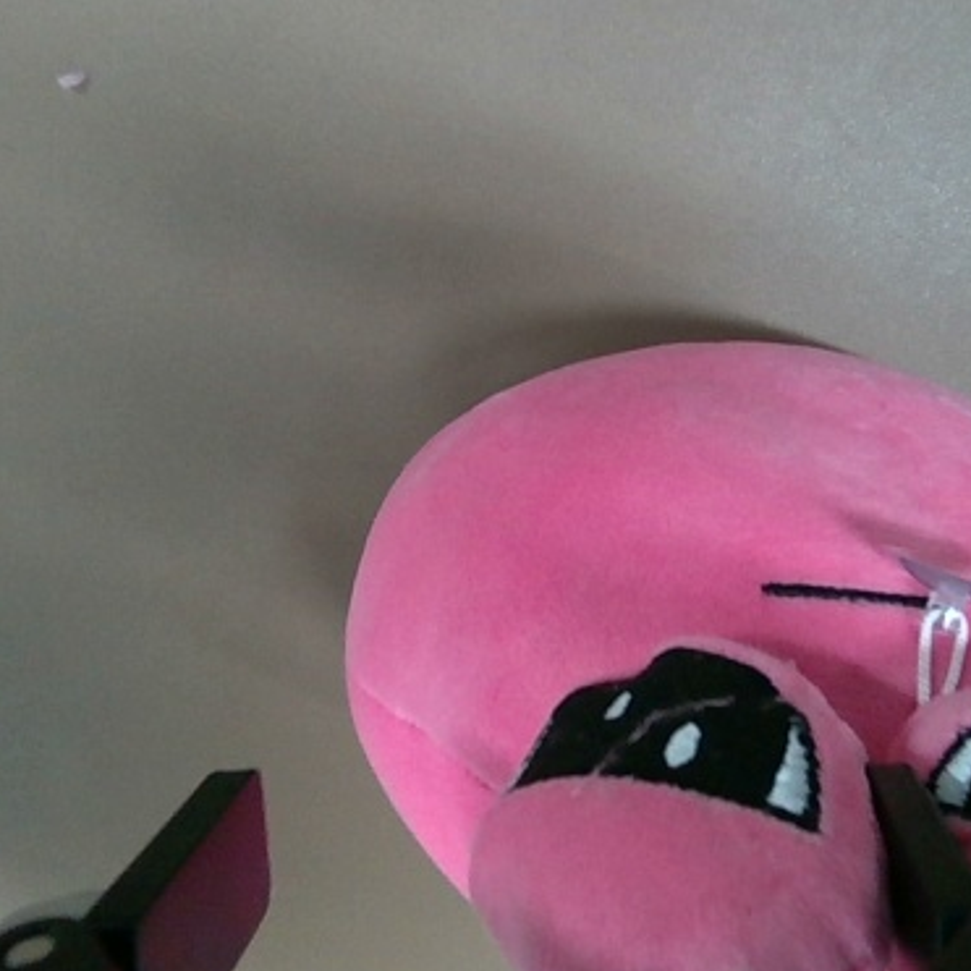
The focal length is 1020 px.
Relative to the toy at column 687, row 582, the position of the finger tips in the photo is lower.
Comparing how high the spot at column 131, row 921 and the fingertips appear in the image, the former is lower.
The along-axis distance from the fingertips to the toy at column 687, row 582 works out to 1.4 centimetres.
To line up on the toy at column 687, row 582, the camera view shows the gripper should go up.
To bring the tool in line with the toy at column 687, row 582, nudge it right.
